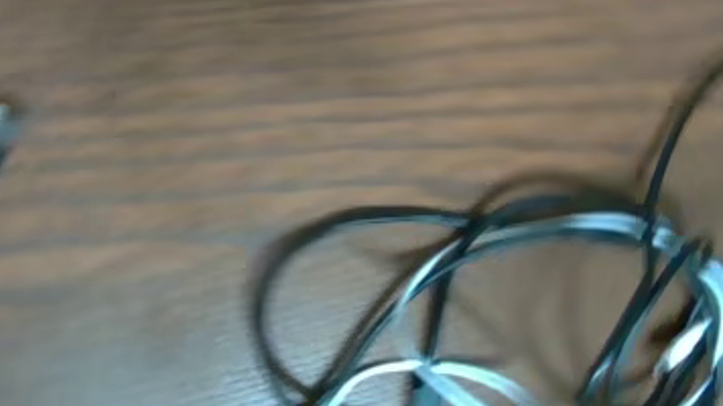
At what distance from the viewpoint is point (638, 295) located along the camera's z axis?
0.308 metres

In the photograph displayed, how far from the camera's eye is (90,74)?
0.252 metres

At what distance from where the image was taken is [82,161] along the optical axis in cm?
25.1

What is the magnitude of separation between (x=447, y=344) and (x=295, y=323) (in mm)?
68

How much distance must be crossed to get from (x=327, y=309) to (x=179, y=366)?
0.063 m

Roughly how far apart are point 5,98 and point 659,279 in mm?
290

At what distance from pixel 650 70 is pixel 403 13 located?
12.3 centimetres

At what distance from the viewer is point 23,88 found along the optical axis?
24.7cm

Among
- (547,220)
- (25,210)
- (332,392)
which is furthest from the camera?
(547,220)

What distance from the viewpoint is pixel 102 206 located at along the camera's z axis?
25.2cm

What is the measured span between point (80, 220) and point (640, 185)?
0.245 m

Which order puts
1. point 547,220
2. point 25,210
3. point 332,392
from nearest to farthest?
point 25,210 < point 332,392 < point 547,220

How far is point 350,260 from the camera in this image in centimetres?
27.5

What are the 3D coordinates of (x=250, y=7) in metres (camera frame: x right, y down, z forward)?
(-0.043, -0.077, 0.267)

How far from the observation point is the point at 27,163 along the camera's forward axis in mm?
246

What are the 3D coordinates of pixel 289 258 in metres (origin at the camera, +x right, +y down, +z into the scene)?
(-0.029, 0.023, 0.269)

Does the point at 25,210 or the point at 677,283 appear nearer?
the point at 25,210

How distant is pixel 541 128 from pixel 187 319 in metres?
0.173

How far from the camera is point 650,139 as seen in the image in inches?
12.20

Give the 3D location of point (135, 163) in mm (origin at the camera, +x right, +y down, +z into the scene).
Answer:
(-86, -15, 255)

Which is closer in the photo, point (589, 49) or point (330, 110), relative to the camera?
point (330, 110)

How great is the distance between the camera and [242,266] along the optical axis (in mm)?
264

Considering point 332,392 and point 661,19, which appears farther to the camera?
point 661,19
